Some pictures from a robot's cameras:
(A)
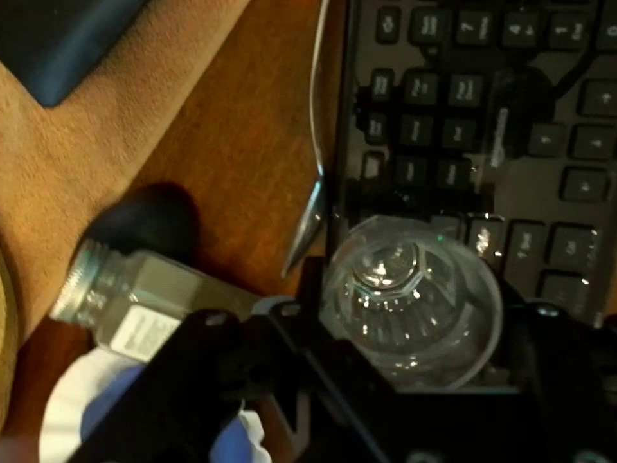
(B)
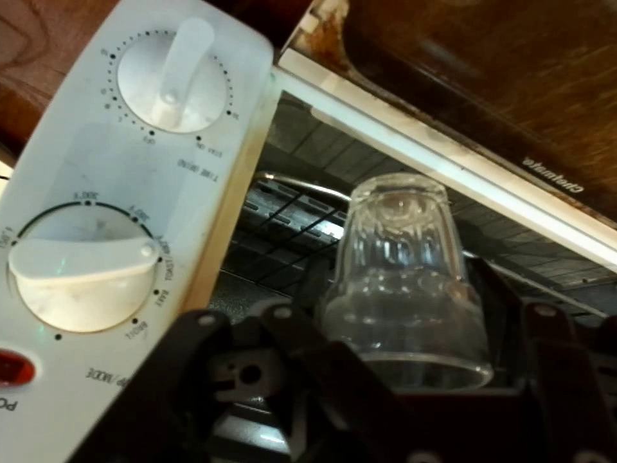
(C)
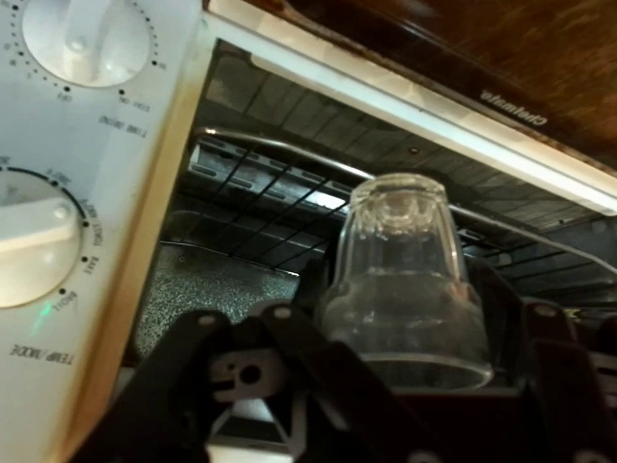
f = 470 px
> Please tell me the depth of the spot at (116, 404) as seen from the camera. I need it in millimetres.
89 millimetres.
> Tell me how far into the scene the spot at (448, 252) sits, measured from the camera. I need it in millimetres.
160 millimetres.
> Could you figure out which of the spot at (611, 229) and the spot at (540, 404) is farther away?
The spot at (611, 229).
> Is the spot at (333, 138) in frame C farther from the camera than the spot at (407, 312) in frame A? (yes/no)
Yes.
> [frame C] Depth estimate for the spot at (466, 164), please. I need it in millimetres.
272 millimetres.
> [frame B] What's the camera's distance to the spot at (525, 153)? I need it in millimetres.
252 millimetres.
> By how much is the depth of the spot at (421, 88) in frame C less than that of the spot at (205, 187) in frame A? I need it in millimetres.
64 millimetres.
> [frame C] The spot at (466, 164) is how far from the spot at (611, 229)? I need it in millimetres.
100 millimetres.
